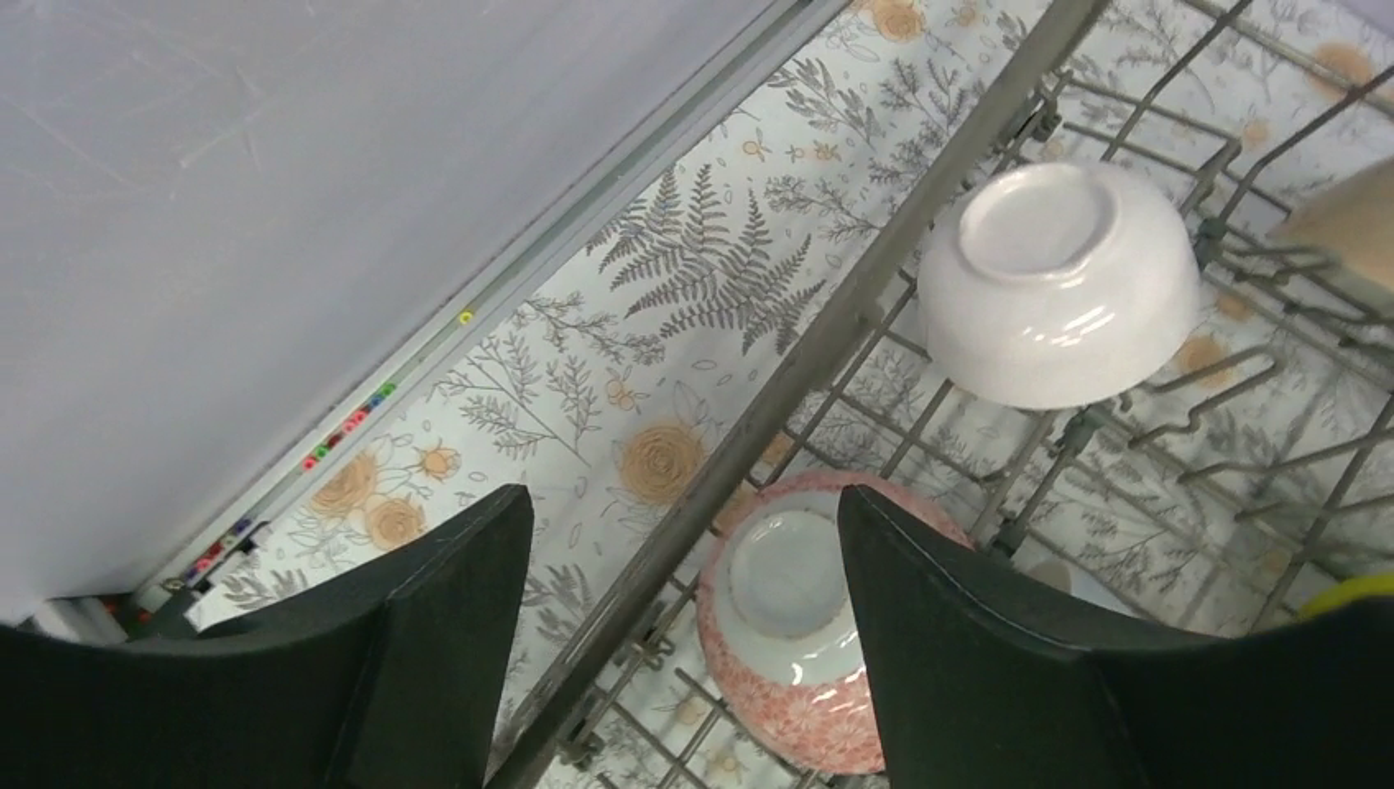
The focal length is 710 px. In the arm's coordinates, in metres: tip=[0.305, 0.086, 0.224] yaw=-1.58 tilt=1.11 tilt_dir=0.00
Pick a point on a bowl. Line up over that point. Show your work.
Bowl: pixel (1057, 263)
Spot straight below the gripper: (699, 538)
Offset right in the picture ≈ 0.132 m
Offset up in the picture ≈ 0.093 m
Picture right, in the arm's axes = (cos(yaw), sin(yaw)) = (cos(-1.58), sin(-1.58)) = (-0.009, -1.000)
Picture up, in the arm's axes = (-sin(yaw), cos(yaw)) = (1.000, -0.009)
Move = offset right · picture right + offset up · picture up = 0.132 · (-0.009, -1.000) + 0.093 · (1.000, -0.009) = (0.092, -0.133) m
Goal = tip + move = (0.305, 0.086) + (0.092, -0.133) = (0.397, -0.047) m
Length of the move = √(0.092² + (-0.133)²) = 0.162 m
Lined up to begin with (within 0.02 m)? 0.162 ≥ 0.02, so no
